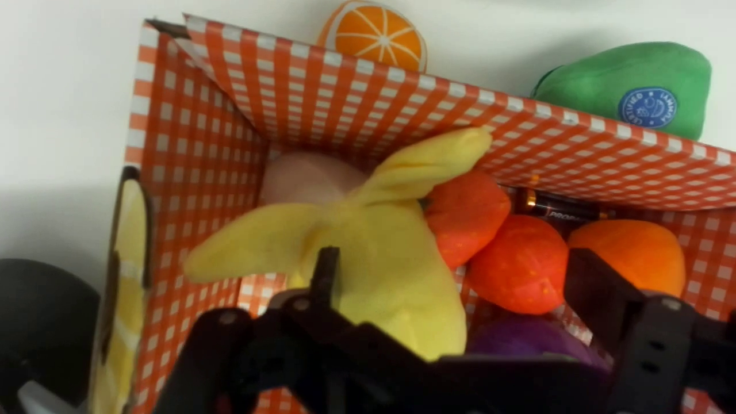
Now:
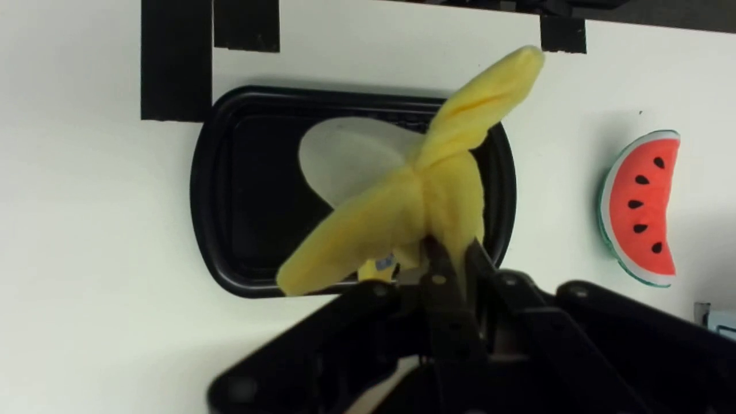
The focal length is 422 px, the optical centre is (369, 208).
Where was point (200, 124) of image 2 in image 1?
out of view
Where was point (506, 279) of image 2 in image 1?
on the gripper
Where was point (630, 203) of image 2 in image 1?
out of view
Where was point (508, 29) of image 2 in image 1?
out of view
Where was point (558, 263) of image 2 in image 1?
out of view
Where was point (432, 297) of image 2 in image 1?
on the gripper
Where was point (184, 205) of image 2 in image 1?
out of view
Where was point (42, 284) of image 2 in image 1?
out of view
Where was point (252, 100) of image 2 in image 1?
out of view
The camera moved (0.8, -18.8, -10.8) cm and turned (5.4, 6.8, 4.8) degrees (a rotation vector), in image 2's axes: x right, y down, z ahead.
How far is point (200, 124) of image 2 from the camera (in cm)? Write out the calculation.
Match in image 1: out of view, so can't triangulate
Estimated depth ≈ 32.4 cm
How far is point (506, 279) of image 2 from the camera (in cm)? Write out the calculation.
Match in image 1: it moves with the camera, so can't triangulate
Estimated depth ≈ 12.6 cm
